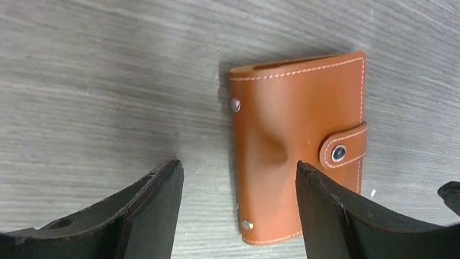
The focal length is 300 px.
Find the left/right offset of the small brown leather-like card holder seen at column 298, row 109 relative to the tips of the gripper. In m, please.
0.030 m to the right

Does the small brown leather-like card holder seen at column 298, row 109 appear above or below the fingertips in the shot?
above

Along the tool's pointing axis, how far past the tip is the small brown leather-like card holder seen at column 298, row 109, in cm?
2.4 cm

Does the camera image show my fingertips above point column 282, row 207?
yes

